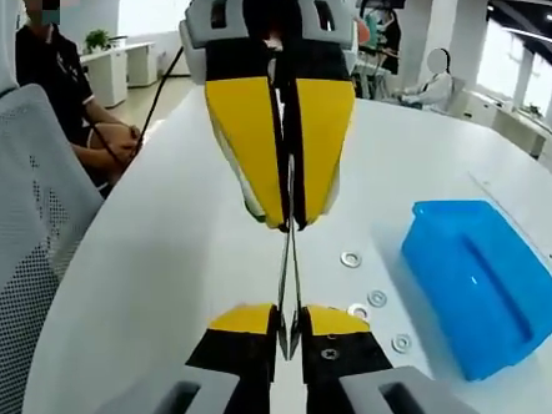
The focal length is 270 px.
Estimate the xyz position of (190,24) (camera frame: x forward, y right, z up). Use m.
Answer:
(0.082, -0.035, 0.071)

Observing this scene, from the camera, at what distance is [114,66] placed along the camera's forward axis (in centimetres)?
239.5

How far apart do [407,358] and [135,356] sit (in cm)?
18.5

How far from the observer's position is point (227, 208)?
0.27 meters

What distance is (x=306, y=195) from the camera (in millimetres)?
74

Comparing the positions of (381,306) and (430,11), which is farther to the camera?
(430,11)

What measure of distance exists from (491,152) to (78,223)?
867 mm

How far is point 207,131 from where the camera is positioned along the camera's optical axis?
0.42 m

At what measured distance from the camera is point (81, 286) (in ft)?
0.55

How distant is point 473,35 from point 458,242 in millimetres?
4512

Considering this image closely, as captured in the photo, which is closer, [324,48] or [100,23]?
[324,48]

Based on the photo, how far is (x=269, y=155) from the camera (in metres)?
0.07

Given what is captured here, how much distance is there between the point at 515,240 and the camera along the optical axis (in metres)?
0.19

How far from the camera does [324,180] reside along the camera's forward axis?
0.07 meters

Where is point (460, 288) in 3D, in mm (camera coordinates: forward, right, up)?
(153, 134, -64)

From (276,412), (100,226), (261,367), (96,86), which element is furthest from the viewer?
(96,86)

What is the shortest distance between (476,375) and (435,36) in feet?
15.16

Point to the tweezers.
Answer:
[290,268]
